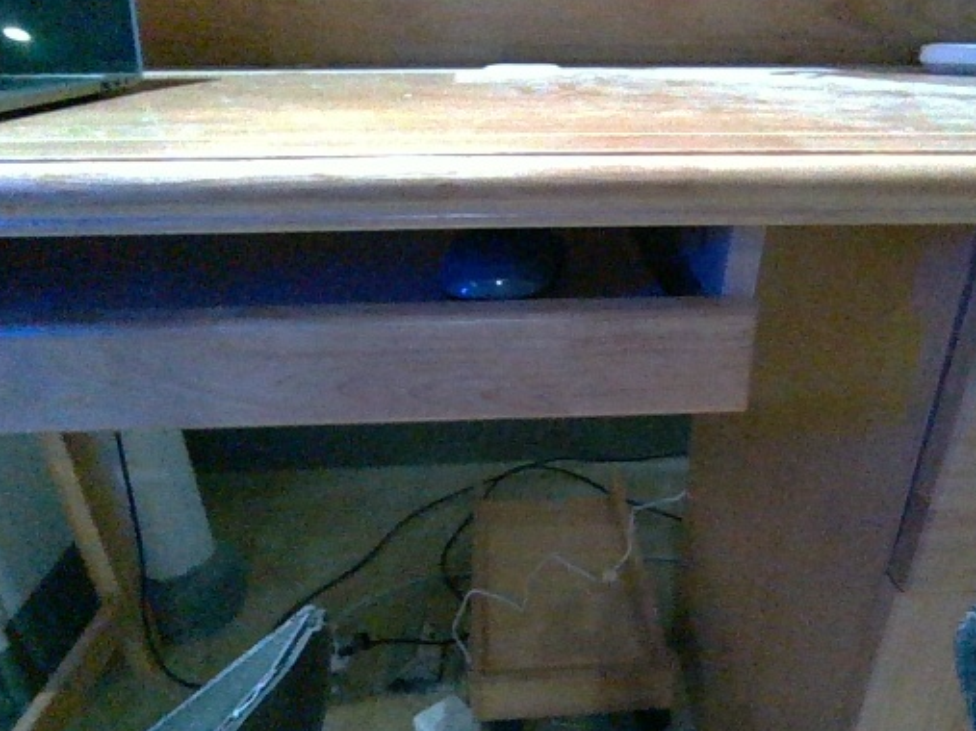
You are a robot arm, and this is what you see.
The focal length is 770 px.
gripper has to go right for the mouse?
nope

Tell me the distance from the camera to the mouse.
Estimated at 31.9 cm.

